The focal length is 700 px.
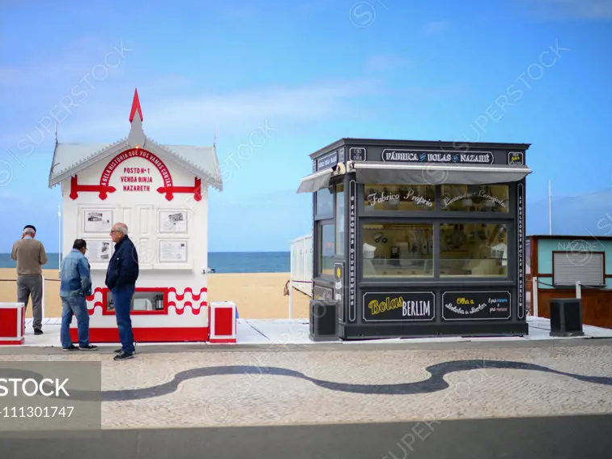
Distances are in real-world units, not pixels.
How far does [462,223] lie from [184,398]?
23.5 ft

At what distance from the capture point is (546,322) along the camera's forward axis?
1542cm

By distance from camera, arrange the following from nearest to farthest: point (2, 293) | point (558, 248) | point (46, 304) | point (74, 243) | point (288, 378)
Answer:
point (288, 378), point (74, 243), point (558, 248), point (46, 304), point (2, 293)

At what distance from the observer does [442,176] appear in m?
12.7

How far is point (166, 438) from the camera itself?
623 centimetres

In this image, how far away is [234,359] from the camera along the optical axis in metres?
10.4

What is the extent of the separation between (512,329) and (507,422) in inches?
254

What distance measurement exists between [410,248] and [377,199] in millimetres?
1116

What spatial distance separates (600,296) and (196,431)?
11.8 metres

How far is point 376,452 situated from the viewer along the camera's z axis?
19.4 ft

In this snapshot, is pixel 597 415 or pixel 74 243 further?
pixel 74 243

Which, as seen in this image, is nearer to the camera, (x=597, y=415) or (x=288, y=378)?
(x=597, y=415)

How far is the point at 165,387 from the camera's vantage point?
8.37 m

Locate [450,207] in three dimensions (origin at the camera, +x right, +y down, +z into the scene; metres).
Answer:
(2.68, -0.41, 13.12)

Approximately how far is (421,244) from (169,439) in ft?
25.5

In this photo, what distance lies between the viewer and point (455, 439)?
637 centimetres

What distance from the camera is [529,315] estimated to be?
54.2 feet

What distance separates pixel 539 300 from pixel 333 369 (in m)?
8.03

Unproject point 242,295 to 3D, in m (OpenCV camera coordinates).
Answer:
(-2.44, 2.51, 26.82)

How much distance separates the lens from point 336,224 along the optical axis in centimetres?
1300

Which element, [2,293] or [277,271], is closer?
[2,293]

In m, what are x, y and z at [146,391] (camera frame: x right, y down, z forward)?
(-1.85, 1.88, 8.13)

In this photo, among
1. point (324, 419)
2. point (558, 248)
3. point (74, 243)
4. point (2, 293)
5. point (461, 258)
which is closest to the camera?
point (324, 419)
